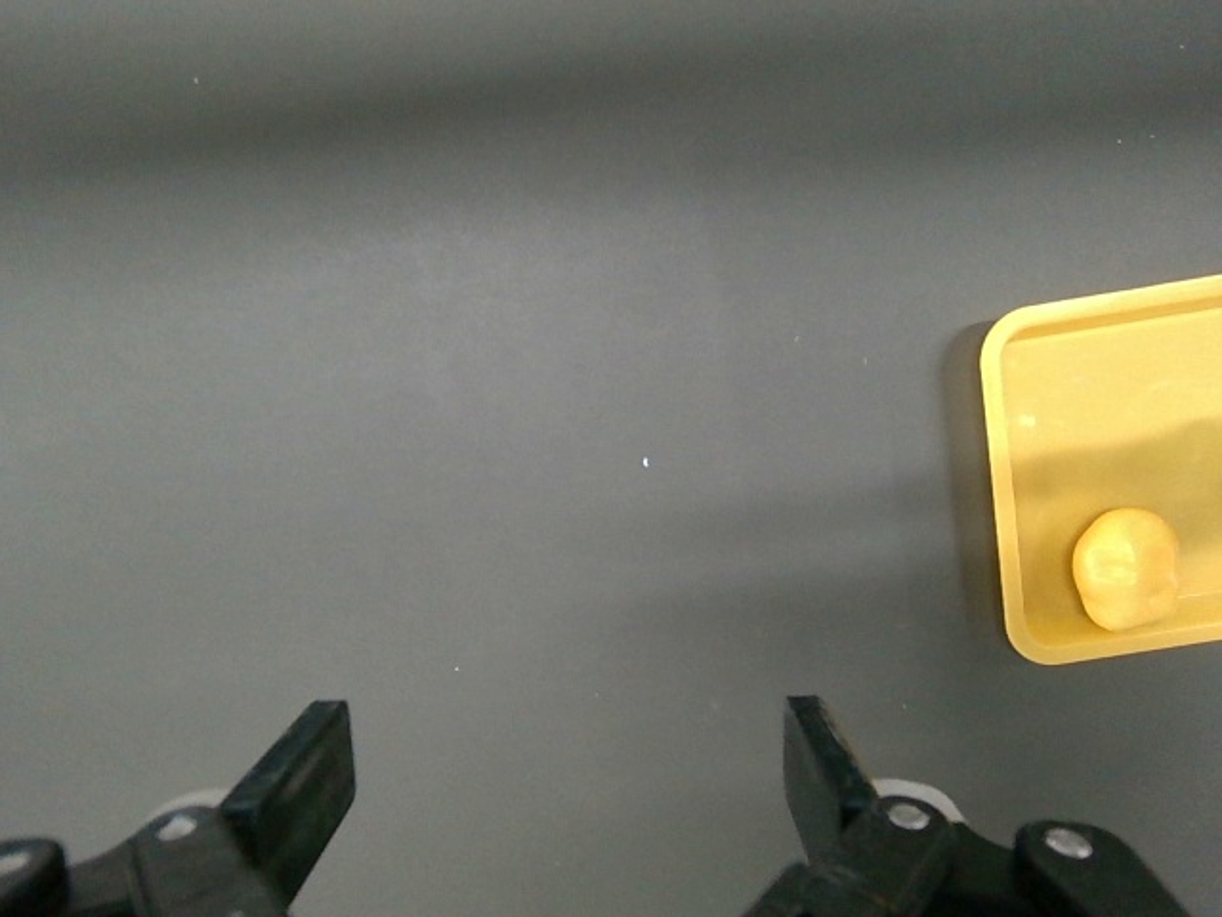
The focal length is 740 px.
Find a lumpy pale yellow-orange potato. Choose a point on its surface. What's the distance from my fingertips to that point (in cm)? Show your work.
Where the fingertips would meet: pixel (570, 746), depth ≈ 16.4 cm
Lumpy pale yellow-orange potato: pixel (1127, 554), depth ≈ 51.2 cm
Forward = object depth − fingertip depth = 51.2 − 16.4 = 34.8 cm
Right of the fingertips ≈ 36.7 cm
Down from the fingertips ≈ -0.1 cm
Distance = √(forward² + right² + down²) = √(34.8² + 36.7² + (-0.1)²) = 50.6 cm
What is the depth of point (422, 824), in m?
0.59
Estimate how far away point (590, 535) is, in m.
0.56
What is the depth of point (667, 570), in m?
0.56
